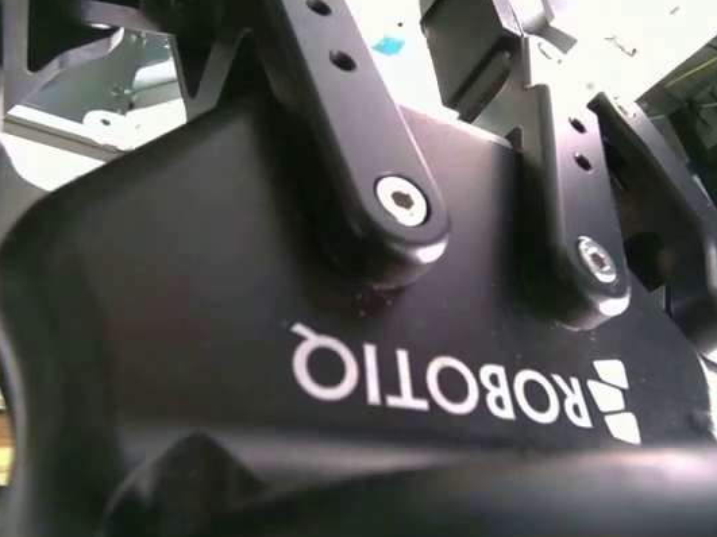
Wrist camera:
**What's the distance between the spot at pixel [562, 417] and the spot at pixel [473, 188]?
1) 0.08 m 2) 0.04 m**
2

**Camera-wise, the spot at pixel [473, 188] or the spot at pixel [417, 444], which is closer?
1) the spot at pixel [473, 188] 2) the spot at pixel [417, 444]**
2

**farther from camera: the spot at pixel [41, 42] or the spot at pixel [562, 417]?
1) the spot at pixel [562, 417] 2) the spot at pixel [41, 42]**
2

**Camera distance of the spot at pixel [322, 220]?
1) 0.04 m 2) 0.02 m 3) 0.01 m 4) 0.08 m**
4

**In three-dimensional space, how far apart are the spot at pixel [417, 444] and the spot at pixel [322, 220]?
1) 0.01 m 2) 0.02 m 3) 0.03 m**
3

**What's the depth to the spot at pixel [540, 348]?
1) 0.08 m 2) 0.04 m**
1

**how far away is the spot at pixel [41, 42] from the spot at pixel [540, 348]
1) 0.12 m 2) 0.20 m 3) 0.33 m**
1

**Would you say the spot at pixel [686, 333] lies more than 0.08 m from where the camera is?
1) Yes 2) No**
1

